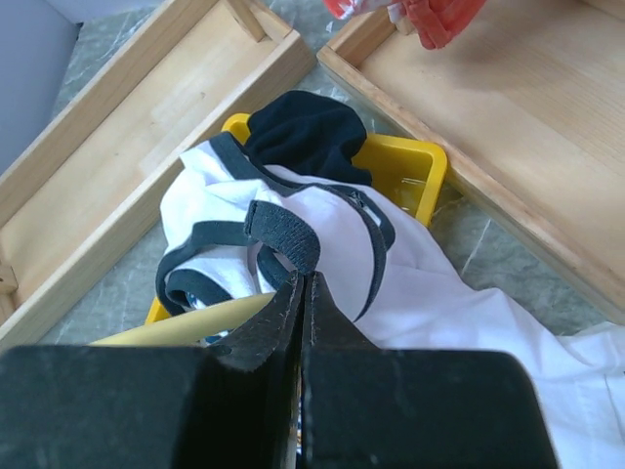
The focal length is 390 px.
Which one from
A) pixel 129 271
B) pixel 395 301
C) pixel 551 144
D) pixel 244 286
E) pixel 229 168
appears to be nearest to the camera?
pixel 244 286

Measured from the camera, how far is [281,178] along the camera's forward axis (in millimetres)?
276

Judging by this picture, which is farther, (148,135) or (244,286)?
(148,135)

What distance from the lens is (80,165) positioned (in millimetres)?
589

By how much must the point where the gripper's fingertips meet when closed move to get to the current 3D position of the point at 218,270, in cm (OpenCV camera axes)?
(-6.1, 0.6, 9.9)

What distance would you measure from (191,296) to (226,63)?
400mm

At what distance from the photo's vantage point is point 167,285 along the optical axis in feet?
0.857

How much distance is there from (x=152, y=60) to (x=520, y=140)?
1.720 feet

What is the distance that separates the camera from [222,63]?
536mm

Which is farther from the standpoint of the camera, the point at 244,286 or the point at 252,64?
the point at 252,64

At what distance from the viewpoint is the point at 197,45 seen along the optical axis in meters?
0.564

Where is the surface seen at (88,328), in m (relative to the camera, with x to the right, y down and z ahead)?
(-0.310, 0.129, 0.508)

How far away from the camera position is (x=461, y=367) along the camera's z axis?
1.28 inches

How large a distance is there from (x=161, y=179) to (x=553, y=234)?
0.416 m

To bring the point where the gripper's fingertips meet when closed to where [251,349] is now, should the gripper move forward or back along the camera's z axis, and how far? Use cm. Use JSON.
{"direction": "back", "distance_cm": 7.5}

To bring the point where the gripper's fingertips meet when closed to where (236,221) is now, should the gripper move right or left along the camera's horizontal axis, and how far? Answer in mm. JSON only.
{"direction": "left", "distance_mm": 46}

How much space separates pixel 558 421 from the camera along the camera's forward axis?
28.8 centimetres

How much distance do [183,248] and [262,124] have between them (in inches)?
6.74

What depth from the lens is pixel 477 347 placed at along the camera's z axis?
307 millimetres

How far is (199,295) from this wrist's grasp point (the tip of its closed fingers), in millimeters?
119

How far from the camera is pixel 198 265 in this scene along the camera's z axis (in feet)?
0.834

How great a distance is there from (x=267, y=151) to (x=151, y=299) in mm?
262

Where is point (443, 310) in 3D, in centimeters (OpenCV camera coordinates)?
(9.5, 6.0, 29.4)

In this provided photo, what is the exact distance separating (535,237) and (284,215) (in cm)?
22.9

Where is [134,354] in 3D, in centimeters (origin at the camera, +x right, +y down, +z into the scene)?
(-1.6, 1.1, 3.4)

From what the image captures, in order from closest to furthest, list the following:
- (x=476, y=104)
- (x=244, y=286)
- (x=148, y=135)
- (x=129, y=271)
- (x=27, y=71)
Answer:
1. (x=244, y=286)
2. (x=476, y=104)
3. (x=129, y=271)
4. (x=148, y=135)
5. (x=27, y=71)
